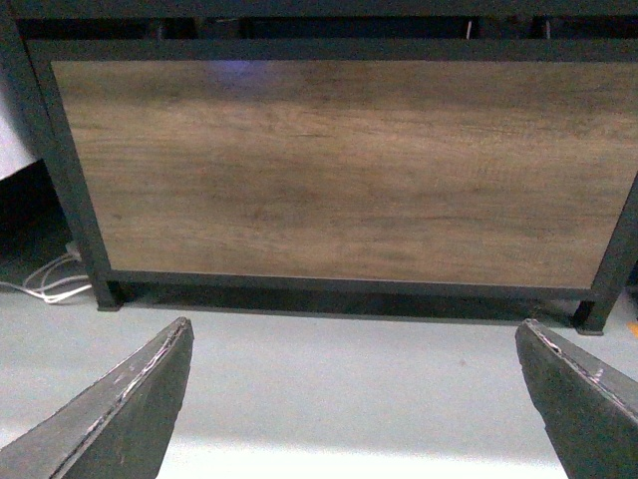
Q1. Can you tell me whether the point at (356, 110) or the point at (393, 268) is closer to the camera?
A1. point at (356, 110)

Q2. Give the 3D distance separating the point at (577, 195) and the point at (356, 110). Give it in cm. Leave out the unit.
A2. 39.8

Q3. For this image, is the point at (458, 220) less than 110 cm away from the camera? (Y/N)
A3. Y

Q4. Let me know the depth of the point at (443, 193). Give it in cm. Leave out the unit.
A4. 67.5

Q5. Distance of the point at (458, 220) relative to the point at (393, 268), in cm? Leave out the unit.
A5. 14.8

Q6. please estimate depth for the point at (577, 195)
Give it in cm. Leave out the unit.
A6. 66.0

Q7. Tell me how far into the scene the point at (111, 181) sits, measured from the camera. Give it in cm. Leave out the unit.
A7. 71.2

